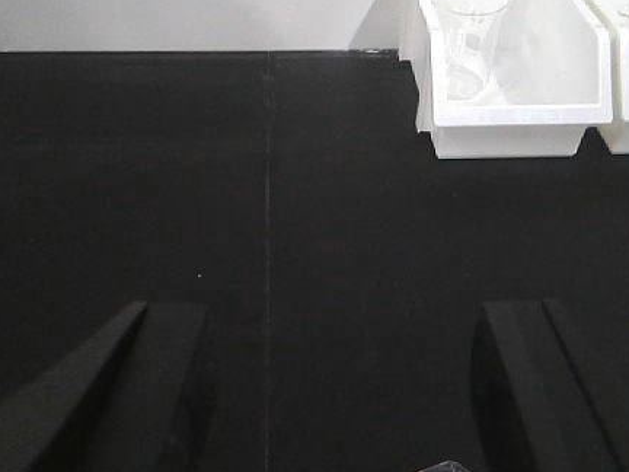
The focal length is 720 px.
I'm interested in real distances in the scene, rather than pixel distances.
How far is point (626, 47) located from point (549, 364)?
0.559 metres

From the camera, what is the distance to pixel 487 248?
0.549 metres

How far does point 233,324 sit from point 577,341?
0.409 metres

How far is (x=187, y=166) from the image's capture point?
619 millimetres

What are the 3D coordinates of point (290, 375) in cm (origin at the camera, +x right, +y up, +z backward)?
(-1.5, -8.7, -46.9)

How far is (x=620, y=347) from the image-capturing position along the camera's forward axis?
48.3 centimetres

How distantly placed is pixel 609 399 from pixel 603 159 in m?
0.589

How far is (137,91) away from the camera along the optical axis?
70.5cm

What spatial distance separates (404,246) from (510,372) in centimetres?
45.7

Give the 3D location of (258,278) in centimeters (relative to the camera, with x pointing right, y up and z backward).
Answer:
(-4.0, -3.1, -52.8)

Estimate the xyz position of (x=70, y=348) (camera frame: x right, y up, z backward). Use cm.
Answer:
(-15.6, -7.1, -48.4)

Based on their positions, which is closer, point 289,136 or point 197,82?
point 289,136

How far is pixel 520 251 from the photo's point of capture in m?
0.547

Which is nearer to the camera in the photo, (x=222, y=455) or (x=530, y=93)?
(x=222, y=455)

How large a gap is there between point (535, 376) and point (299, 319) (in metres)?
0.410

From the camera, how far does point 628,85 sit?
1.898 ft

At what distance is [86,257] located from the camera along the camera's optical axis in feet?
1.785

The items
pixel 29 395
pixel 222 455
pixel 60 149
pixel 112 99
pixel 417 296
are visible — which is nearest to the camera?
pixel 29 395

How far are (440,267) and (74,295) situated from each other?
0.855 ft

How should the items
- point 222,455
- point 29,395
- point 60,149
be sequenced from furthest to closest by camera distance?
point 60,149, point 222,455, point 29,395

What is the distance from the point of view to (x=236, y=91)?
70.6 centimetres

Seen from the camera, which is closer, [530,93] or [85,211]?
[85,211]

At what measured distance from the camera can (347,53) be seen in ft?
2.503
